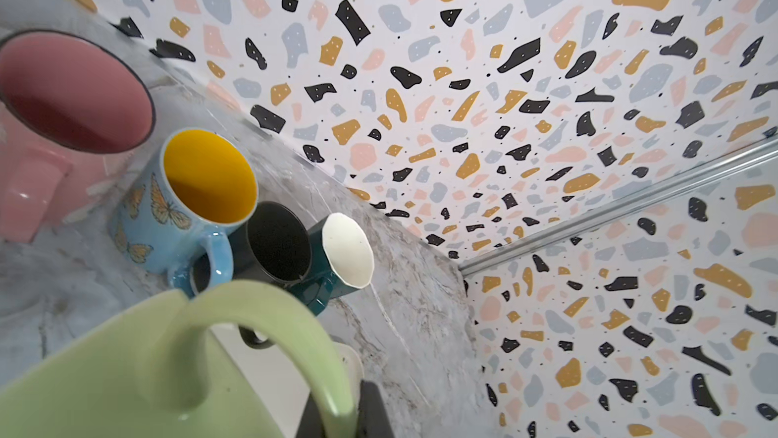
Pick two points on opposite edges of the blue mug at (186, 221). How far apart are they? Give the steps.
True size ≈ 12.8 cm
Endpoints: (154, 272), (235, 148)
Size in the image = √((235 − 154)² + (272 − 148)²) = 148 px
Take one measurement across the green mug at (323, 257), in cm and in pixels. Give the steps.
True size ≈ 7.5 cm
Endpoints: (308, 231), (345, 294)
Size in the image = √((345 − 308)² + (294 − 231)²) = 73 px
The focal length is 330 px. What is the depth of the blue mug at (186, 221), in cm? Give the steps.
Depth = focal length × true size / size in the image = 330 × 12.8 / 148 = 28.5 cm
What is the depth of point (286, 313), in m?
0.069
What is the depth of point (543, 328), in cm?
77.2
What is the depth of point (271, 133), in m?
0.560
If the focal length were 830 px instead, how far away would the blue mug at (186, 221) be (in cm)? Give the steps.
Depth = focal length × true size / size in the image = 830 × 12.8 / 148 = 71.8 cm
